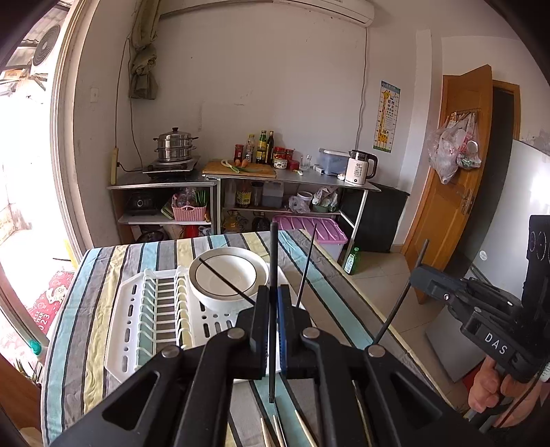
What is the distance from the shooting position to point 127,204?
120.0cm

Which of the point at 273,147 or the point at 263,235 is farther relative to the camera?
the point at 273,147

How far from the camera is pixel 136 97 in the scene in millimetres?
1068

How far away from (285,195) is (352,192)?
55.6 cm

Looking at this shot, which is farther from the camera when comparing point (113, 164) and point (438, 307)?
point (438, 307)

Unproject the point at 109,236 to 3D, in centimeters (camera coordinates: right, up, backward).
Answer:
(-106.1, -0.2, -109.0)

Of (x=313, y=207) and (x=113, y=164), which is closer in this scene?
(x=113, y=164)

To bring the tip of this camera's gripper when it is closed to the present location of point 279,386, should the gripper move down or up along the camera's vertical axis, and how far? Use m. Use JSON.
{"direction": "down", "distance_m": 0.203}

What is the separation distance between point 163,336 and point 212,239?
342 mm

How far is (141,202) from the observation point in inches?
48.01

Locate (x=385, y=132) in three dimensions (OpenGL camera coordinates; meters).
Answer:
(1.047, 0.953, -1.574)

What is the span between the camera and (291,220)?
163.7 centimetres

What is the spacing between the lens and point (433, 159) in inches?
47.65

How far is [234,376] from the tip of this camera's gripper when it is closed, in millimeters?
68

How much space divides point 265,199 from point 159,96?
1.187 m

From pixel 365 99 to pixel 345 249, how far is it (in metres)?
1.312

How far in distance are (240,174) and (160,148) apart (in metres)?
0.567

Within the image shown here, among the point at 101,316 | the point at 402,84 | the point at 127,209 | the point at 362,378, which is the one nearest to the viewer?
the point at 362,378

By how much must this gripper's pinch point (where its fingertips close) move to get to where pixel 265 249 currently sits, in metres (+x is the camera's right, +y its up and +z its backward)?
(-0.017, -0.003, -0.471)

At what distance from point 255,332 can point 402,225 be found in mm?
2242

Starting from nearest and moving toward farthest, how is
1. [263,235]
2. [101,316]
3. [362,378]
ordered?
[362,378] < [101,316] < [263,235]

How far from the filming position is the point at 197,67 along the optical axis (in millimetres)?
1119

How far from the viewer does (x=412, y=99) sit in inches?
54.84

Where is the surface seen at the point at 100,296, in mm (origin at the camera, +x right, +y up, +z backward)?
(-396, -139, -355)

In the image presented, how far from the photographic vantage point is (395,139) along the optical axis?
1.616m

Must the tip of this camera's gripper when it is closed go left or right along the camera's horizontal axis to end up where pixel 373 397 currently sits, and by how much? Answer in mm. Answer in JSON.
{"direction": "right", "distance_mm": 33}

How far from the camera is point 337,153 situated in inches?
55.30
